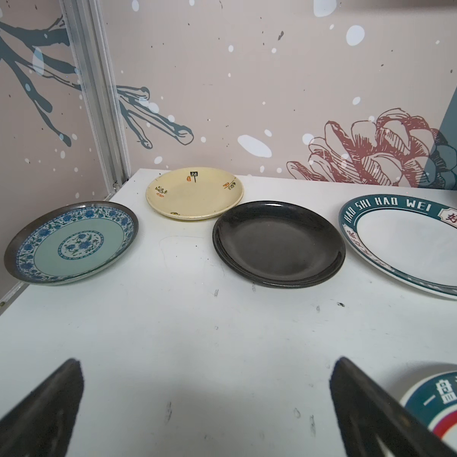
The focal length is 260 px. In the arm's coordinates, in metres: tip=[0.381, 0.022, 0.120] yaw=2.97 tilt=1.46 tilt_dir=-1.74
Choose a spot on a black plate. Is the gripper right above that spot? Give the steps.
Black plate: at (278, 243)
Where the gripper would land: below the picture
Error right in the picture: about 0.089 m
Error up in the picture: about 0.193 m
Picture right, in the arm's axes = (cos(yaw), sin(yaw)) = (cos(2.97), sin(2.97)) = (-0.985, 0.171)
Picture up, in the arm's axes = (-sin(yaw), cos(yaw)) = (-0.171, -0.985)
Move = error right * picture right + error up * picture up = 0.089 * (-0.985, 0.171) + 0.193 * (-0.171, -0.985) = (-0.121, -0.175) m
Target = tip + move = (0.381, 0.022) + (-0.121, -0.175) = (0.260, -0.153) m
Distance to move = sqrt((-0.121)^2 + (-0.175)^2) = 0.213 m
Lined up (within 0.02 m)? 0.213 >= 0.02, so no
